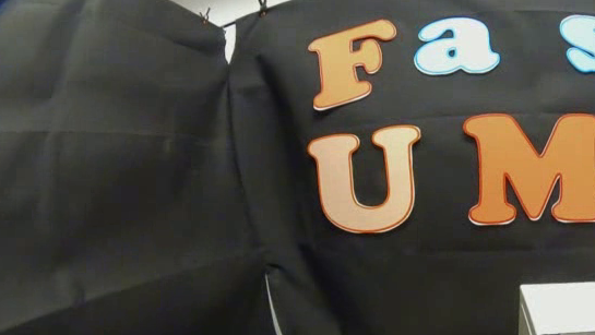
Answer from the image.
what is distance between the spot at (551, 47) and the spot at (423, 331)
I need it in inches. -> 39.0
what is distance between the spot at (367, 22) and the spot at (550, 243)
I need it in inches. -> 36.5
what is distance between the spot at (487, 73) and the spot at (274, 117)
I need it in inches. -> 26.5
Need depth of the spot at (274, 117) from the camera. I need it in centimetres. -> 117.7
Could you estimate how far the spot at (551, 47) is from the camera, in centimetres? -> 73.4
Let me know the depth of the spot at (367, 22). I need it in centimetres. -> 104.2
